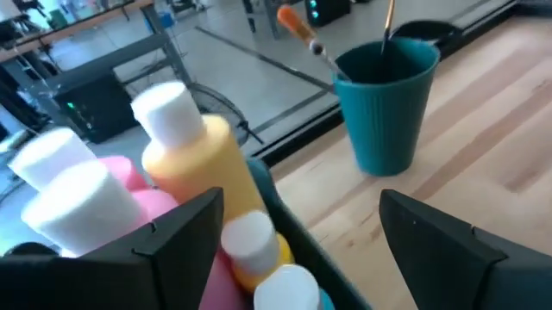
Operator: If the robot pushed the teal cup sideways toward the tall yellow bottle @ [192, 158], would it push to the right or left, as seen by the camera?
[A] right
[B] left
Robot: B
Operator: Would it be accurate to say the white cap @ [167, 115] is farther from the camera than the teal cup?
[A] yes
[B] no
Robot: B
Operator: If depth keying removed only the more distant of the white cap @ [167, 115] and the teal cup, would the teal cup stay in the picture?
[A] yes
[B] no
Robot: B
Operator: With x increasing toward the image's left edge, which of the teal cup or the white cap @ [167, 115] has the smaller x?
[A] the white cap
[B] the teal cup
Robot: B
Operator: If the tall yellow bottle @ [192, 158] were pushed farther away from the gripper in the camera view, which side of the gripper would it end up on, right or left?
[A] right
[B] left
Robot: B
